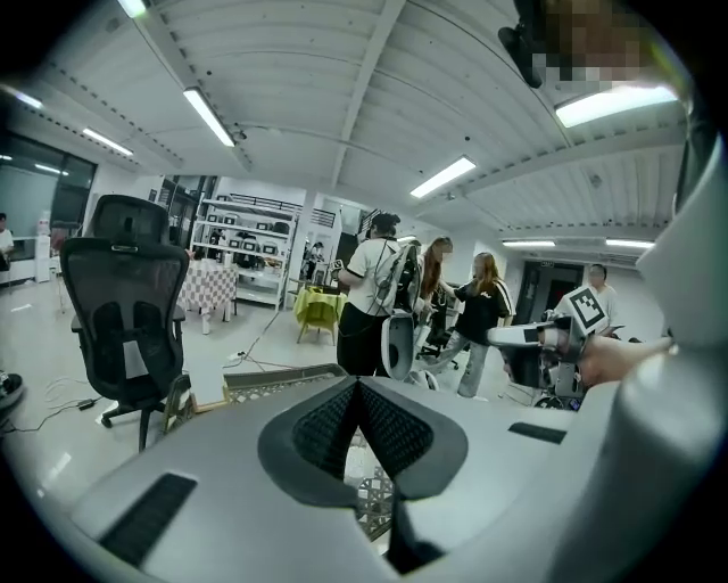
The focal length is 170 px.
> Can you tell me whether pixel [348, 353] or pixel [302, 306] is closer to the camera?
pixel [348, 353]
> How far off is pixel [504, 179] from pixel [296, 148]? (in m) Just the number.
3.12
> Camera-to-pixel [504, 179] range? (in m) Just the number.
1.61
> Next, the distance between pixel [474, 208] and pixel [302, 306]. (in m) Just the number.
3.65
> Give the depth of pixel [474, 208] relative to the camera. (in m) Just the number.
2.89
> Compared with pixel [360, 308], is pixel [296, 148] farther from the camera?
yes
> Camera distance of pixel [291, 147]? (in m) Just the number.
2.19
